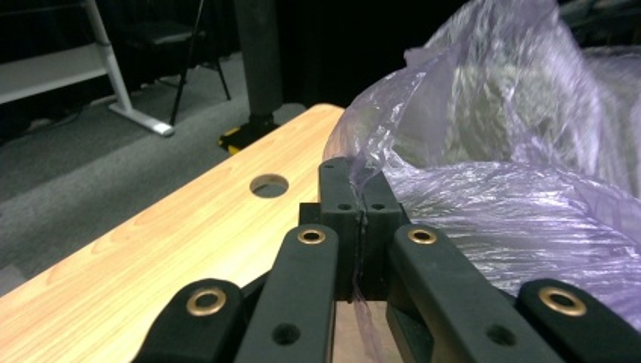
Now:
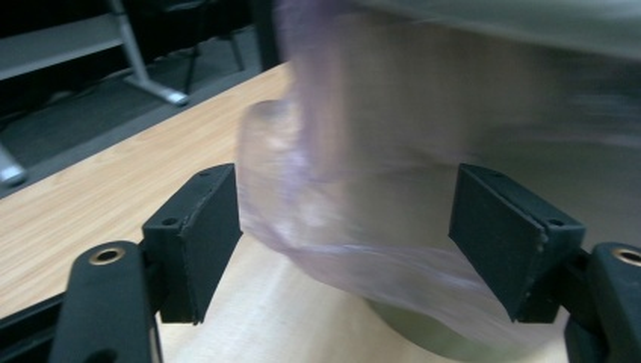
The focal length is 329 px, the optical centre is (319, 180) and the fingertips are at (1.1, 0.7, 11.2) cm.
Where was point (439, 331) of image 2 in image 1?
out of view
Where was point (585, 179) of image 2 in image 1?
out of view
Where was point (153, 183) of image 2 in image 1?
[154, 281]
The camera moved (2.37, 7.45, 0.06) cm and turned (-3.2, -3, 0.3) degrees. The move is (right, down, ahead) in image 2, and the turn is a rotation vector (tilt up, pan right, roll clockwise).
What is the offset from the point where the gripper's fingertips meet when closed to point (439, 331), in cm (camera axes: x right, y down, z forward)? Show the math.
Match in image 1: out of view, so can't triangulate
Estimated depth ≈ 19.5 cm
Right of the camera ≈ 7.2 cm
Down from the camera ≈ 9.1 cm
Offset = (right, down, depth) - fingertips = (7.2, 9.1, 19.5) - (1.1, 0.7, 11.2) = (6.1, 8.4, 8.3) cm
Between the fingers? no
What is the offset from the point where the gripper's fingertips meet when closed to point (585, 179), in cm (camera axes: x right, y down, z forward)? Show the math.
Match in image 1: out of view, so can't triangulate
Estimated depth ≈ 9.7 cm
Right of the camera ≈ 8.0 cm
Down from the camera ≈ 0.0 cm
Offset = (right, down, depth) - fingertips = (8.0, 0.0, 9.7) - (1.1, 0.7, 11.2) = (6.9, -0.7, -1.5) cm
Between the fingers? no
